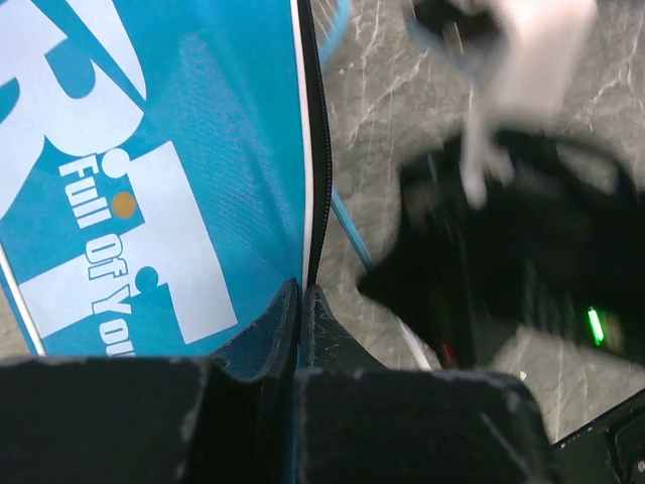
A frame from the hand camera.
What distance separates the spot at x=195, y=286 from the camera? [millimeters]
195 millimeters
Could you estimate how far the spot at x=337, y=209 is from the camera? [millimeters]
297 millimeters
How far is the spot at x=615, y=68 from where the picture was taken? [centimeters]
42.3 centimeters
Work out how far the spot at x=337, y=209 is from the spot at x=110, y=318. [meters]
0.167 meters
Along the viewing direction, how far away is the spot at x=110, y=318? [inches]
7.8 inches
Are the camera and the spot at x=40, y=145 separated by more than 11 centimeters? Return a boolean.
true
